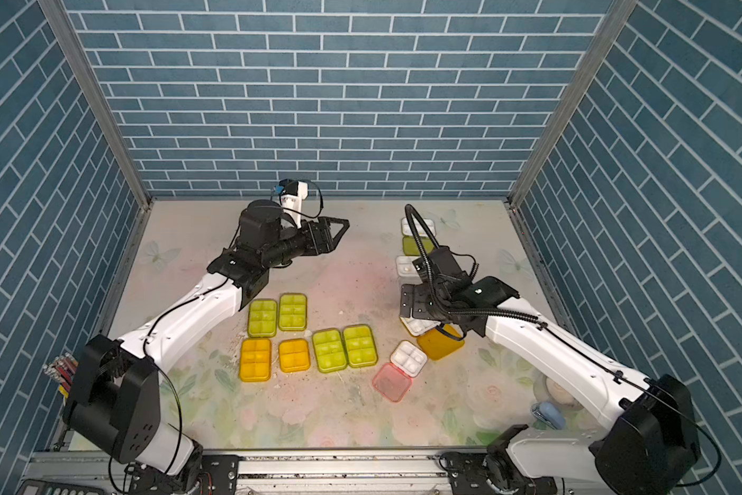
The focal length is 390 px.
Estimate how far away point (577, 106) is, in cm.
99.2
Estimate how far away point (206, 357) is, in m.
0.91
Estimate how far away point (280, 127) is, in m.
1.06
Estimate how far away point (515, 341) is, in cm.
53.8
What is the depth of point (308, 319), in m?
0.97
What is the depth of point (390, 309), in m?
0.99
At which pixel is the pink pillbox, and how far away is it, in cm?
(408, 360), 89.7 cm
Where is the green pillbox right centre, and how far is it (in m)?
(359, 340), 0.920 m
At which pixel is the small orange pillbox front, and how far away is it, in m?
(294, 356), 0.900 m
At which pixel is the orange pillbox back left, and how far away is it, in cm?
(255, 354), 90.2 cm
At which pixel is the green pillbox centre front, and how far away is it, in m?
(331, 353), 0.898 m
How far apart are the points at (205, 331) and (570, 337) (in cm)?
48.4
